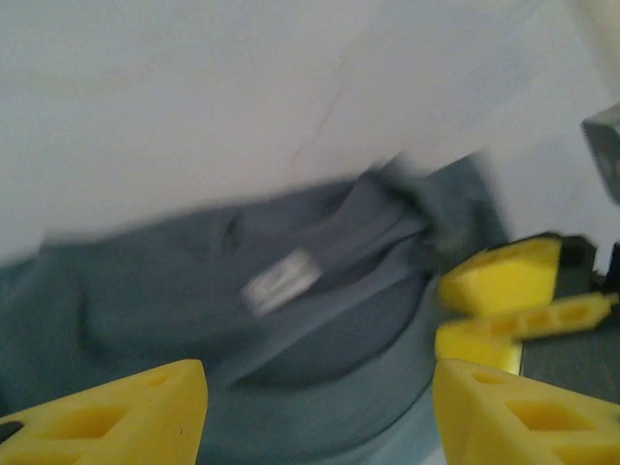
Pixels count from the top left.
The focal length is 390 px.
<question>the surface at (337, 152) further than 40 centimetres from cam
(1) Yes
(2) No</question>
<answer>2</answer>
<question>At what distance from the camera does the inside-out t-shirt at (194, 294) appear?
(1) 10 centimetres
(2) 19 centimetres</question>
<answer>2</answer>
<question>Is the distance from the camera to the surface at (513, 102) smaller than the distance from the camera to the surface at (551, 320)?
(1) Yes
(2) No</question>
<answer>2</answer>
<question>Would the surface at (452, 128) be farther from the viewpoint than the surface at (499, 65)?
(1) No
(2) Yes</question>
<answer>1</answer>
